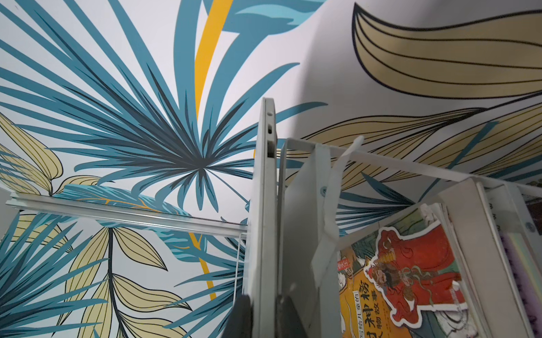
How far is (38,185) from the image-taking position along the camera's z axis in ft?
1.706

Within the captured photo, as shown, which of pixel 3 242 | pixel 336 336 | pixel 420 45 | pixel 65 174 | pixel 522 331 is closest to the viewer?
pixel 336 336

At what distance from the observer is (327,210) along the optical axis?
152 mm

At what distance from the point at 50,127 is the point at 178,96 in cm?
23.4

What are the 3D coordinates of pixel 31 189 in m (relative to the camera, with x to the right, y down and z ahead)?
(-0.592, 0.049, 0.544)

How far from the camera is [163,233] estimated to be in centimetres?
62.6

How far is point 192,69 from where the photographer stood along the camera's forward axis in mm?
232

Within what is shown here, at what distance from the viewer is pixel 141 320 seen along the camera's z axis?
52.8cm

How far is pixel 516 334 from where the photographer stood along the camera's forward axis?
0.154 m

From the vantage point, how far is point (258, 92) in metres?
0.249

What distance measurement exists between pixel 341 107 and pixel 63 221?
0.725 meters

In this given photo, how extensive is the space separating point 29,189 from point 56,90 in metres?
0.449

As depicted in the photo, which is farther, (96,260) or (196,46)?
(96,260)

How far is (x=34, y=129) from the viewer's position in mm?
338

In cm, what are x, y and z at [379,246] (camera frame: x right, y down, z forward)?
(13.0, 8.7, 28.0)

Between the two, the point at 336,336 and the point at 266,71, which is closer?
the point at 336,336

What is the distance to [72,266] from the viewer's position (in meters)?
0.540

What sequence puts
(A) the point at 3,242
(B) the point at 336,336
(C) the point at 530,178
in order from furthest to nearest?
(A) the point at 3,242, (C) the point at 530,178, (B) the point at 336,336

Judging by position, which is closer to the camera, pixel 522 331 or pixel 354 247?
pixel 522 331

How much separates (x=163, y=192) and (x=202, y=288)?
0.872 ft

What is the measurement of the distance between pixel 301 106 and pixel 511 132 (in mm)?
234

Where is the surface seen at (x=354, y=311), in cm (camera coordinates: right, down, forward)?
(11.4, 18.4, 31.6)

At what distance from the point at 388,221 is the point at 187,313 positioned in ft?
1.736
